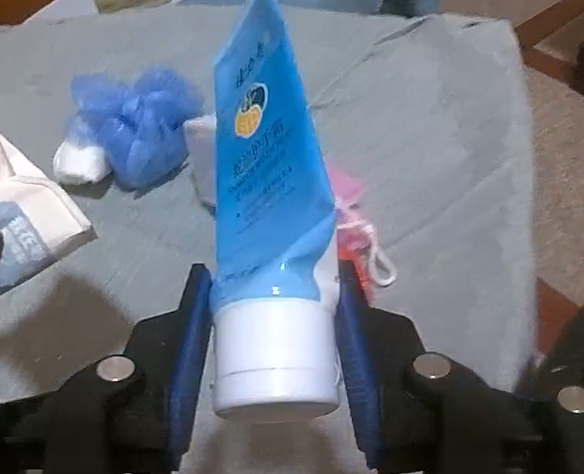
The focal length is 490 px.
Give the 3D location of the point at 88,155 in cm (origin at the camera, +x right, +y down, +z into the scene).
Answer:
(-15.3, -5.8, 33.9)

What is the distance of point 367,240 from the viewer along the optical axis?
0.895 feet

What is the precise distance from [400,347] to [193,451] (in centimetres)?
16.9

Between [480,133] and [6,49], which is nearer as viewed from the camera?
[480,133]

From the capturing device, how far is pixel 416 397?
0.078m

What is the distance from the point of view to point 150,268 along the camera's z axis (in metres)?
0.301

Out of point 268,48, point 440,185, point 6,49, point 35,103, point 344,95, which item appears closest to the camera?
point 268,48

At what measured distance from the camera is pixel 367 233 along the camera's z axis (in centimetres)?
27.4

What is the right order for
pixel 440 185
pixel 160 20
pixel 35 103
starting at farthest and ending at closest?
pixel 160 20 → pixel 35 103 → pixel 440 185

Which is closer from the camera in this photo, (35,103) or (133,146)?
(133,146)

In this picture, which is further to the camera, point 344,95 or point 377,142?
point 344,95

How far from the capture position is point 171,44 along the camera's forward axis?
0.519 metres

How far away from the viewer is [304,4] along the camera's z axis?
55.6 centimetres

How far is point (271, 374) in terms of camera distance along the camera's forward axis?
0.313 ft

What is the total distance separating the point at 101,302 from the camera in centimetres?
28.8

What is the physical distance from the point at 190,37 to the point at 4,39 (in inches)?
16.14

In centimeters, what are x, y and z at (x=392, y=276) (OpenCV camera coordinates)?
(5.5, 2.3, 26.6)

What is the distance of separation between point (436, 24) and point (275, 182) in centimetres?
40.5

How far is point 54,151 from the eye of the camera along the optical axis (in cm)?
41.4

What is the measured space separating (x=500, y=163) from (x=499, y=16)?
1523mm

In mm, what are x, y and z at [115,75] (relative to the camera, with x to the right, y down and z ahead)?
(-196, -175, 492)

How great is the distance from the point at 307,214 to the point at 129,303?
20.8 cm

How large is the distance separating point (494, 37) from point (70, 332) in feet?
1.434
